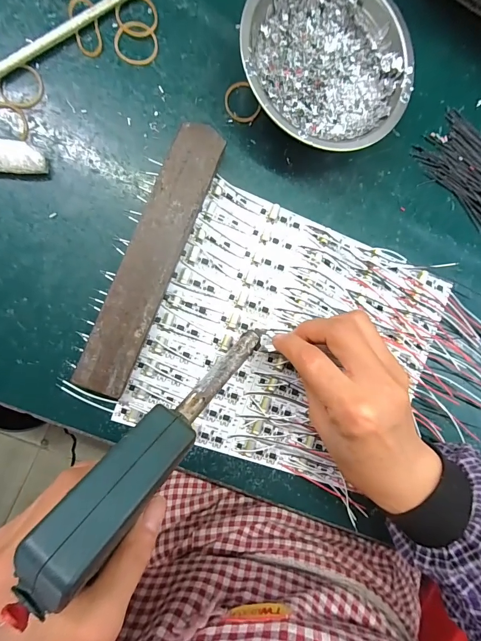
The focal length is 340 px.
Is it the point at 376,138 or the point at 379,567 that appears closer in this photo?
the point at 376,138

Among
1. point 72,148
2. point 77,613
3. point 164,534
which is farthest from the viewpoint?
point 164,534

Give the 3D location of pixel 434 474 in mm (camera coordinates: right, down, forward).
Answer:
(130, 104, 228)

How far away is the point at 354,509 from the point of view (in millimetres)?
285

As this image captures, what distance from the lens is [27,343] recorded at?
0.786 feet

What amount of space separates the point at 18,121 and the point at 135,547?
0.913 feet

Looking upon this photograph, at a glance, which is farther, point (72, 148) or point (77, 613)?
point (72, 148)

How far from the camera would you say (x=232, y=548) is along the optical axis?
32.3 cm

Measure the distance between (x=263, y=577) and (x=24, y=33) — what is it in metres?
0.437

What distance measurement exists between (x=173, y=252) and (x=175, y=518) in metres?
0.265

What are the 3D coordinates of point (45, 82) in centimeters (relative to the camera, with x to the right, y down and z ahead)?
(-13.6, -16.5, 23.6)

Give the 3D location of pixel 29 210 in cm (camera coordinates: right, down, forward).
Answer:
(-14.6, -7.6, 23.5)

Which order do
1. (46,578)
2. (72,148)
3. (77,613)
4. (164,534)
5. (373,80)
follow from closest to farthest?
(46,578) → (77,613) → (72,148) → (373,80) → (164,534)

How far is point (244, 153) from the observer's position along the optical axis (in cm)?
26.4

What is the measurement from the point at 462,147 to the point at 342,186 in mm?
119

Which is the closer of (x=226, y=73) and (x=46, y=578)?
(x=46, y=578)

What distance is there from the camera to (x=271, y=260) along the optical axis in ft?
0.883

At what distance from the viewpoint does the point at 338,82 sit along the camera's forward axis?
265 mm

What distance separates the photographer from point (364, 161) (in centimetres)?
28.4

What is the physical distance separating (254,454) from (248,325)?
0.103 meters

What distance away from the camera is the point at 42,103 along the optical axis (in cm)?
23.6

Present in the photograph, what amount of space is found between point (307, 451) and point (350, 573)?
6.48 inches

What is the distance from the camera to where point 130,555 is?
17.6 cm
